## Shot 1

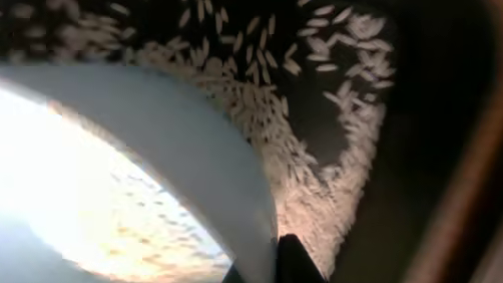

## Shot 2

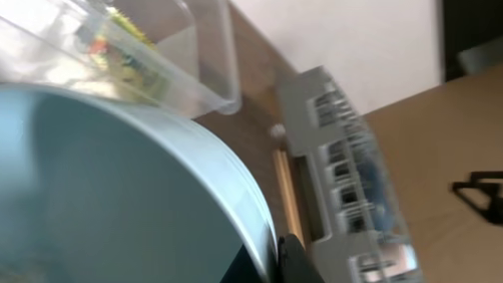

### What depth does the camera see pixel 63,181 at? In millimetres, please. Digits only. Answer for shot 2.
131

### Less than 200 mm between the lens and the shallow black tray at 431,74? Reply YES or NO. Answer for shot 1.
YES

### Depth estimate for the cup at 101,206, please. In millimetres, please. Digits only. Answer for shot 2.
132

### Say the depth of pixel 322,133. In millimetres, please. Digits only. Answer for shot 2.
577

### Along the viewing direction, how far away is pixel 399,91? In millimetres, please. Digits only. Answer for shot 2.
1077

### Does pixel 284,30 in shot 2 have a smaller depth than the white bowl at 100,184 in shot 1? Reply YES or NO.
NO

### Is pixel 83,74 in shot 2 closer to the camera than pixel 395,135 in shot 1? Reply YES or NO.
NO

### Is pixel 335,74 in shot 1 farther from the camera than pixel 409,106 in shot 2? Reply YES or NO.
NO

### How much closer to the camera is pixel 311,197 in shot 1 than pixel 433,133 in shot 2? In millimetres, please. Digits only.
927

